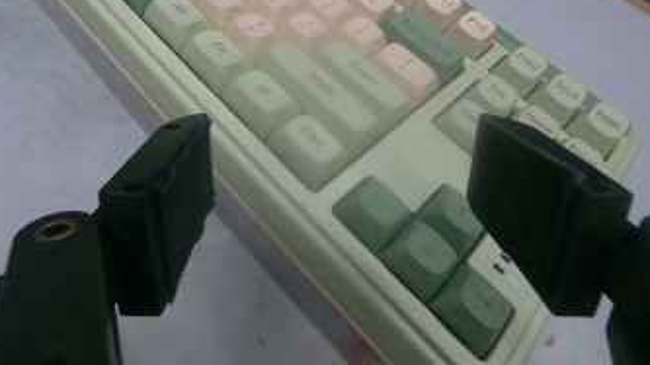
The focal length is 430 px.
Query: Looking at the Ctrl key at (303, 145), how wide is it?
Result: 2.2 cm
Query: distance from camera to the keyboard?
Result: 16.8 cm
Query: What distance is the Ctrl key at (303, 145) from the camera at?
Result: 13.3 cm
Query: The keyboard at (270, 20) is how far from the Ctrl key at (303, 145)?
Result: 6.2 cm
